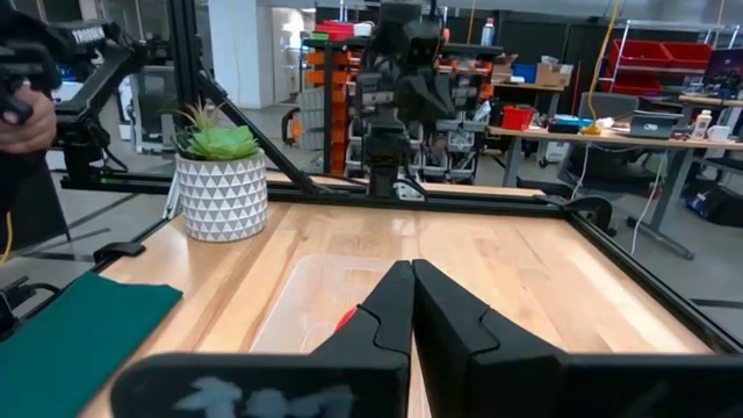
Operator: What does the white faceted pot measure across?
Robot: ~128 mm.
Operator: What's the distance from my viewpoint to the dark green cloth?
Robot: ~342 mm.
